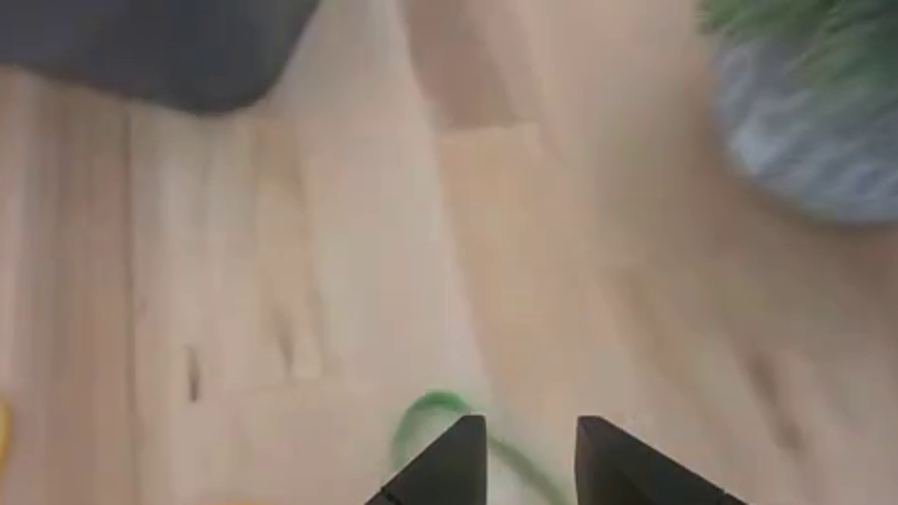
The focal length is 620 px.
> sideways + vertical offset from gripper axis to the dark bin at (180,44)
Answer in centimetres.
11.5 centimeters left, 7.5 centimeters up
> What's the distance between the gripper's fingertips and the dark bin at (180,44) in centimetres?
20.0 centimeters
